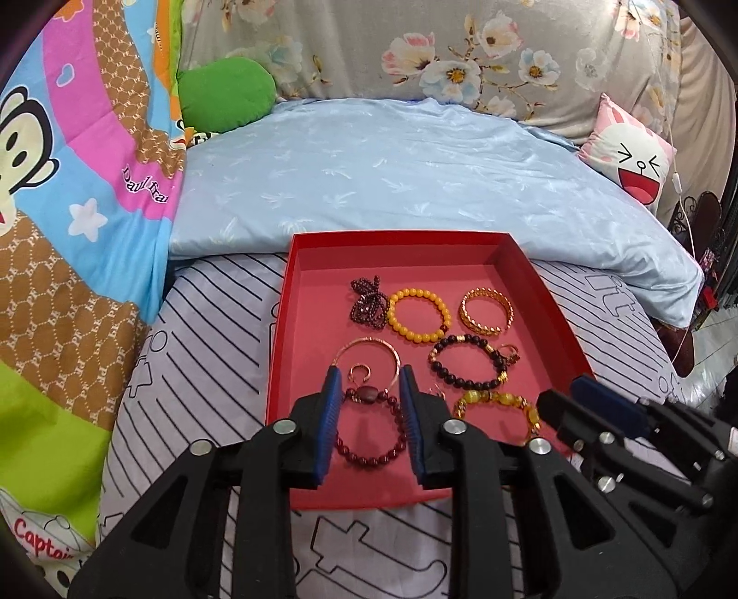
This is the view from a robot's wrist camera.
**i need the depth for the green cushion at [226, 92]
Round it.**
about 58 cm

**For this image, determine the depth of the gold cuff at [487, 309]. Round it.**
about 27 cm

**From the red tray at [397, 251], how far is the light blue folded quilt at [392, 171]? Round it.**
about 19 cm

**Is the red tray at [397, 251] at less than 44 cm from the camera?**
yes

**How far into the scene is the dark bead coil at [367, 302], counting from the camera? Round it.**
about 27 cm

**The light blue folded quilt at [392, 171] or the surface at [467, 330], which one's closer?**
the surface at [467, 330]

